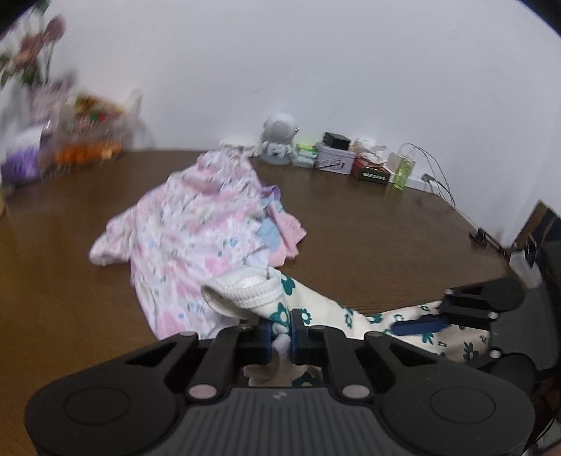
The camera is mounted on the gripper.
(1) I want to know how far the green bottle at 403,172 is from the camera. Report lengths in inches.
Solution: Looks like 25.9 inches.
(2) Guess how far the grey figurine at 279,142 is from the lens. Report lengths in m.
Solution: Roughly 0.610 metres from the viewpoint.
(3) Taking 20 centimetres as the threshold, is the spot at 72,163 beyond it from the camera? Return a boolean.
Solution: true
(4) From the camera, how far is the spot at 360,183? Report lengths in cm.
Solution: Depth: 62.8 centimetres.
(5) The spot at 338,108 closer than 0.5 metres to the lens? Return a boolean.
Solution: false
